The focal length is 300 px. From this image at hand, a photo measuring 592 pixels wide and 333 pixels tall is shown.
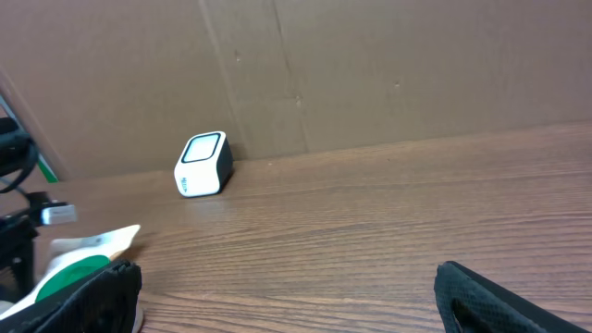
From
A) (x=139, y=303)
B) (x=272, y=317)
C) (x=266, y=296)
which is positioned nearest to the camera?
(x=272, y=317)

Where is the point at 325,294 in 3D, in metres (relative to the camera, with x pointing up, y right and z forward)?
(-0.136, 0.033, 0.314)

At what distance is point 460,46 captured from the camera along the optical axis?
1.650 feet

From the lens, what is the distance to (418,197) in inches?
16.74

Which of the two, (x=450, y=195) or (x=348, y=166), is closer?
(x=450, y=195)

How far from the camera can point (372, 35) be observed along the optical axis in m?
0.527

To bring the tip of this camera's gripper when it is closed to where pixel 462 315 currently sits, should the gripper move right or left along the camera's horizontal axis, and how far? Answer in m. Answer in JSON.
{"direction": "right", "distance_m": 0.047}

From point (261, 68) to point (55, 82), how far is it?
57.0cm

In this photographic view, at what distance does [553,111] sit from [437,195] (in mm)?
299

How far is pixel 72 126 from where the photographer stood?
81.8 cm

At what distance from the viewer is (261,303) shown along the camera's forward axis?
0.322 m

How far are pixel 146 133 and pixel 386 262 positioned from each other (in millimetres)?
666

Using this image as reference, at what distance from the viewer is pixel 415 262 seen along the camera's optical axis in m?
0.325

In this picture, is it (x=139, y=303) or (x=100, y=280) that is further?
(x=139, y=303)

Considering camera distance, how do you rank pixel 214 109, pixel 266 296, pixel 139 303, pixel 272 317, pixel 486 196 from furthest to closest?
pixel 214 109, pixel 486 196, pixel 139 303, pixel 266 296, pixel 272 317

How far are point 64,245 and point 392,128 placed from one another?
0.625 m

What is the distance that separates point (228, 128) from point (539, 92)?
1.966 ft

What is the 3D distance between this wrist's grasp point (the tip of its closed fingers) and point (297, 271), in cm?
27.2

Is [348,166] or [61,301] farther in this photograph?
[348,166]

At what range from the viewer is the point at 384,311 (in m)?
0.282

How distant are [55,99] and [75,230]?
424mm

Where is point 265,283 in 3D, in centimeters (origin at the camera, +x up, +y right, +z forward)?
(-13.7, -3.2, 34.6)

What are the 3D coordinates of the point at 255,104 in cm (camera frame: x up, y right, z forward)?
(12.9, -8.0, 64.3)

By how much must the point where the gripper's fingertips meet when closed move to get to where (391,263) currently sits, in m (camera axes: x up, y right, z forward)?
(-0.074, 0.109, 0.236)

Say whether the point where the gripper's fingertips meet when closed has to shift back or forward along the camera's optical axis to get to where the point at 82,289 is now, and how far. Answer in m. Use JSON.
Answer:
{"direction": "back", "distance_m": 0.024}

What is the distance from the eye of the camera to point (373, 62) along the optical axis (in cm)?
54.8

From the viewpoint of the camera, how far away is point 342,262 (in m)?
0.349
